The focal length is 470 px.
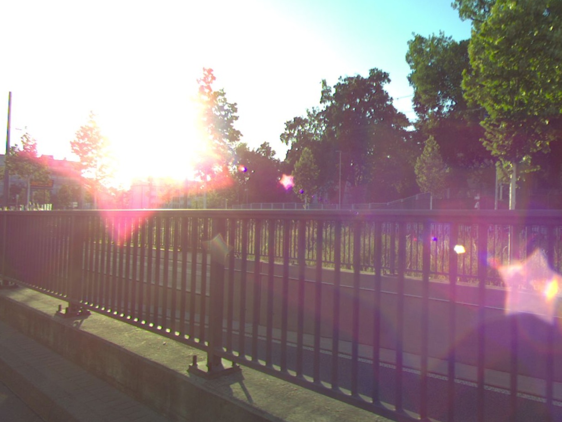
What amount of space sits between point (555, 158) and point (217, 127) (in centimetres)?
4063

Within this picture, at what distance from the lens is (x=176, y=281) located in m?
13.5

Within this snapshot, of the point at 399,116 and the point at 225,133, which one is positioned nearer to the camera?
the point at 225,133

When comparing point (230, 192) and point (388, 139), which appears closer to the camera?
point (230, 192)

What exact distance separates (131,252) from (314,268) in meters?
8.17

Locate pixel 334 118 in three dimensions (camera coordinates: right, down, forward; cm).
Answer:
(824, -1374, 7079)

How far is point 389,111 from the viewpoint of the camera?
60.8 m

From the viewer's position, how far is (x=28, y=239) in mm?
5964

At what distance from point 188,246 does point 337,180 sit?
44538 mm

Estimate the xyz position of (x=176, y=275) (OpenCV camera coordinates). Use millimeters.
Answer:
(-2842, 1744, 13478)

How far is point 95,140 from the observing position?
2288 cm

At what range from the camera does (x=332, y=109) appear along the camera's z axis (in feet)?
204

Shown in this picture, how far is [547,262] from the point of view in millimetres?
8931

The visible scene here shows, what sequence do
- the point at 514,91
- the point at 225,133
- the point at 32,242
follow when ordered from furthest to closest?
the point at 225,133 > the point at 514,91 > the point at 32,242

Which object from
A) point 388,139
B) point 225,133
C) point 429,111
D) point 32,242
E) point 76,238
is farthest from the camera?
point 388,139

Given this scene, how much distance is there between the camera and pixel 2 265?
673 cm

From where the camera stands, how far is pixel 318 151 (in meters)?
60.0

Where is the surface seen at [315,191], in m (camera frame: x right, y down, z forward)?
(2.56, -1.34, 33.42)

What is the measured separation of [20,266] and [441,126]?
36368 mm

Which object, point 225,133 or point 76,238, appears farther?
point 225,133

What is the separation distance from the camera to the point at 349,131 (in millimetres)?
60349

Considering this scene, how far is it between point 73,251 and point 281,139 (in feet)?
200

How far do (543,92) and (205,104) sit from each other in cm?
1043
